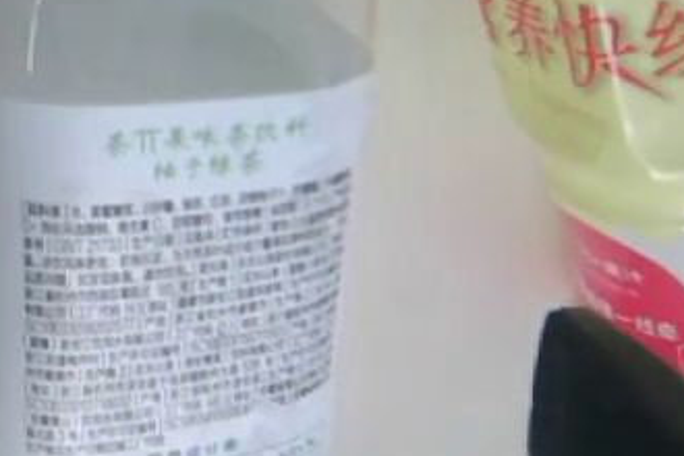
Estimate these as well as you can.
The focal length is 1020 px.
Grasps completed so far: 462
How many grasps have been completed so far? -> 462 grasps
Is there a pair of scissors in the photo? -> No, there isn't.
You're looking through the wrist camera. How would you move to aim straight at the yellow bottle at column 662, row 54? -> right by 0.066 metres / up by 0.023 metres
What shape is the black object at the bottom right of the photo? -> It tapers upward to a blunt, rounded tip.
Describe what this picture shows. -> It shows a close-up of two packaged drinks with Chinese writing on a pale surface, with a dark gripper tip at the lower right.
